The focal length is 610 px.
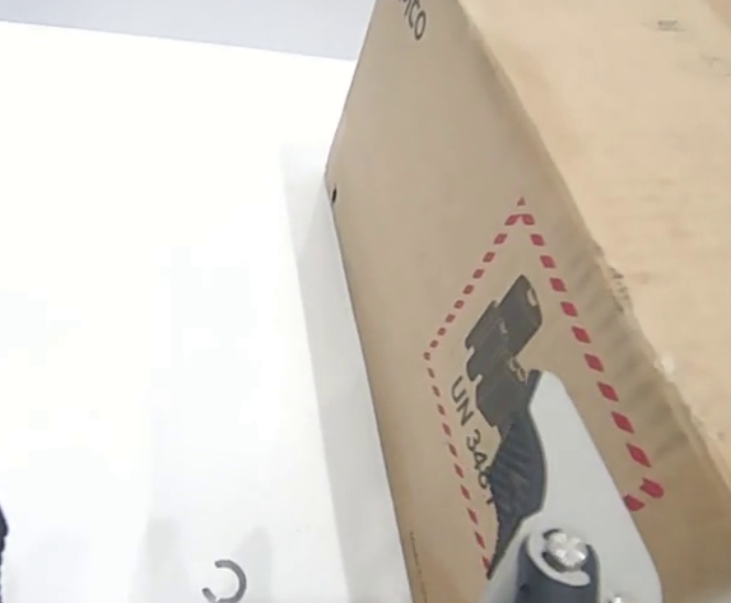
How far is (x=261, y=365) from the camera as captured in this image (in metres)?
0.308

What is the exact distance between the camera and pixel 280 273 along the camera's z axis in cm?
35.3

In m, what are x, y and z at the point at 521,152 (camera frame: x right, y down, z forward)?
(0.045, -0.044, 0.198)

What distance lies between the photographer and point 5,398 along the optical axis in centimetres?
25.2

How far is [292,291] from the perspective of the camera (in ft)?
1.136

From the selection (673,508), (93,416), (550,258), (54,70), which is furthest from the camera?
(54,70)

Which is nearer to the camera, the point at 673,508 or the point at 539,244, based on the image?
the point at 673,508

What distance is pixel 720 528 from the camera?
0.428 feet

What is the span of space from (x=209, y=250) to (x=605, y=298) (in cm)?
23.8

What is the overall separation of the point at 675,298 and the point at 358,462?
170mm

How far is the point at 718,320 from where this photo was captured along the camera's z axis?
0.157 metres

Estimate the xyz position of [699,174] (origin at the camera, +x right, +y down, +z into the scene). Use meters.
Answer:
(0.089, -0.034, 0.188)

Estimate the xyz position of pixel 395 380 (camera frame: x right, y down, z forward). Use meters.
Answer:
(0.013, 0.036, 0.284)

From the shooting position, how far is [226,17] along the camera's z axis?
1.770 metres

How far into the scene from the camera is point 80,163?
1.186ft

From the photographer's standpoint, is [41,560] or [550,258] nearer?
[550,258]

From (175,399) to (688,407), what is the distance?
211mm

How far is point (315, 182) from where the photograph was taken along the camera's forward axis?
1.347ft

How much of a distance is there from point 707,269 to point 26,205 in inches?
12.75

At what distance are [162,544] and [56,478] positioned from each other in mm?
55

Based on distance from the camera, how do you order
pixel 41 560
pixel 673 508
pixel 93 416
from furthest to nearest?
pixel 93 416 → pixel 41 560 → pixel 673 508

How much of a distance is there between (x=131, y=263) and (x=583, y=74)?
23.0cm
